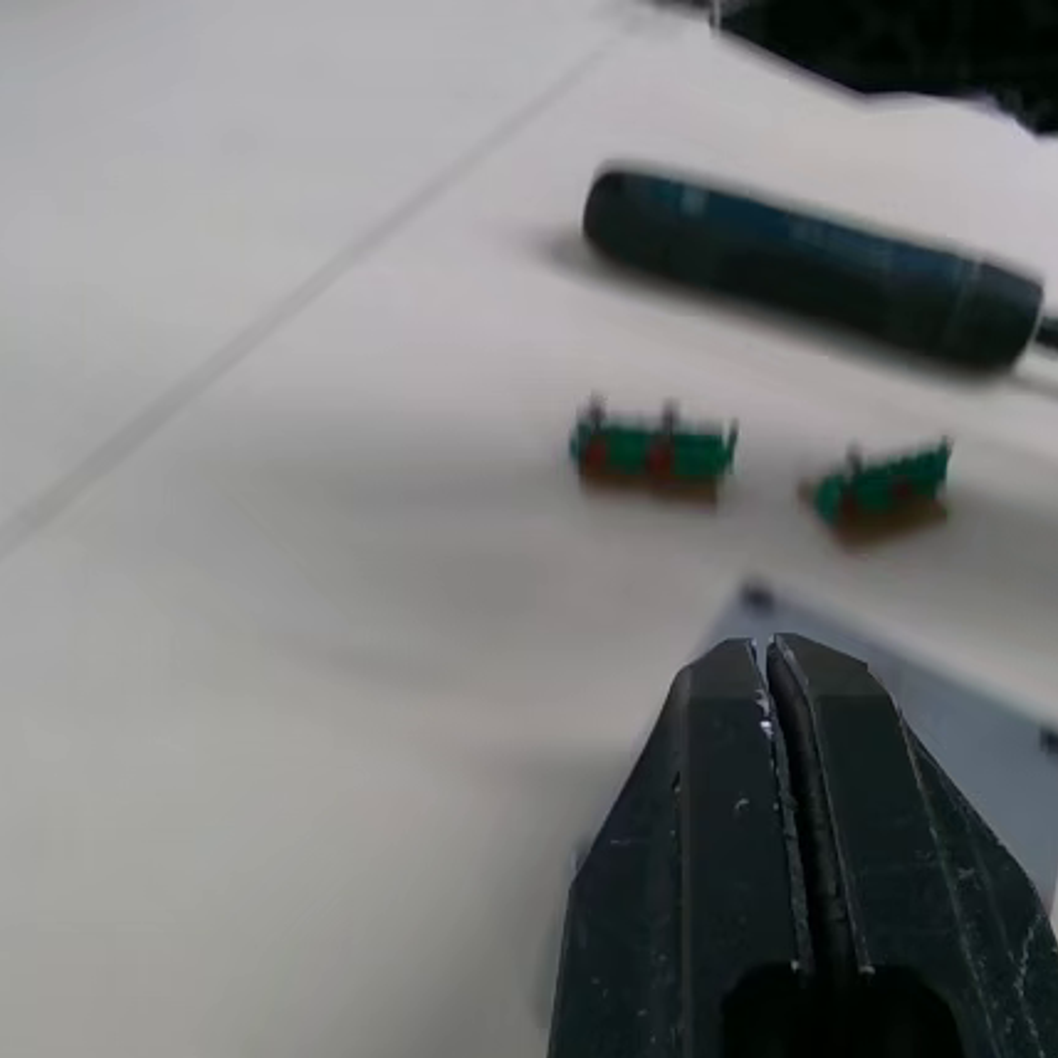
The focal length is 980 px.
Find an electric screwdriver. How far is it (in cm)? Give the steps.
Position in the image: (925, 297)
Edges: (875, 337), (903, 240)
Apparent span = √((903 − 875)² + (337 − 240)²) = 101 px
True span ≈ 3.7 cm
Depth = focal length × true span / apparent span = 980 × 3.7 / 101 = 35.9 cm
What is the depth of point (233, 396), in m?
0.294
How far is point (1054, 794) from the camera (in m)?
0.183
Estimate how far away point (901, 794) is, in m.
0.067
